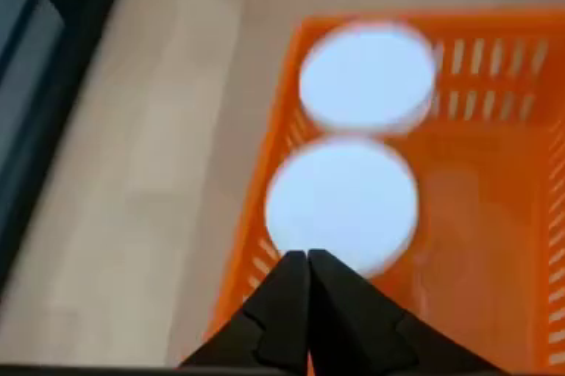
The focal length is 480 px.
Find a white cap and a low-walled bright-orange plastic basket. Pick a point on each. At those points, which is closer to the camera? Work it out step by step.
White cap: pixel (342, 199), depth ≈ 13.9 cm
Low-walled bright-orange plastic basket: pixel (515, 273), depth ≈ 17.8 cm
Comparison: 13.9 < 17.8
Closer: white cap
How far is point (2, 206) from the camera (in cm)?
25.0
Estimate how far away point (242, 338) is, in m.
0.06
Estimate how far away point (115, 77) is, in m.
0.30
